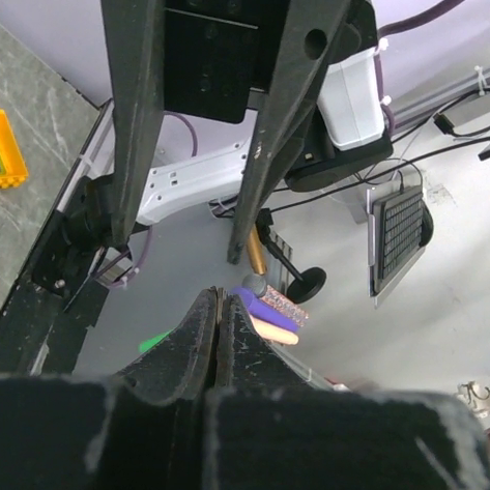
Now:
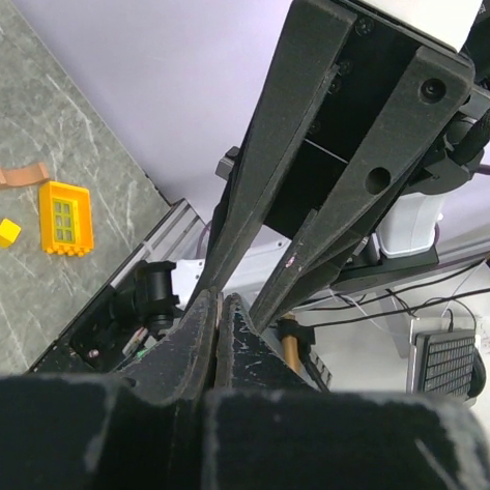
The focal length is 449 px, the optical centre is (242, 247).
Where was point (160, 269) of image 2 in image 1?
[108, 182]
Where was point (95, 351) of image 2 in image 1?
[61, 281]
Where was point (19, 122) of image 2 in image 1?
out of view
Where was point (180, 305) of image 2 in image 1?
[138, 219]
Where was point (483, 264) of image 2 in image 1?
[429, 123]
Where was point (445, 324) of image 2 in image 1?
[397, 186]
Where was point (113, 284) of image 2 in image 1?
[60, 208]
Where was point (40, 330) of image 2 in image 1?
out of view
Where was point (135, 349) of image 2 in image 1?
[100, 269]
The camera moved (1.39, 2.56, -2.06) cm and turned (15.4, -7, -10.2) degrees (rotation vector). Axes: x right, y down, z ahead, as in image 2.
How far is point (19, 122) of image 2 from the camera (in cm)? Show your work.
Match in image 1: out of view, so can't triangulate
Depth by eye ≈ 66.8 cm
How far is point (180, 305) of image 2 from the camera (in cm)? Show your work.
Match in image 1: (138, 219)
Lens distortion: small
Without the rotation = (138, 219) rotated by (-15.4, 7, 10.2) degrees = (189, 327)
Parallax in y = 327 − 305 = 22 px
Pixels from centre = 327 − 247 = 80 px
Depth = (focal length × move down − pixels from centre × move ahead) / parallax = (449 × 2.56 − 80 × (-2.06)) / 22 = (1149.44 − (-164.8)) / 22 = 1314.24 / 22 = 59.7 cm
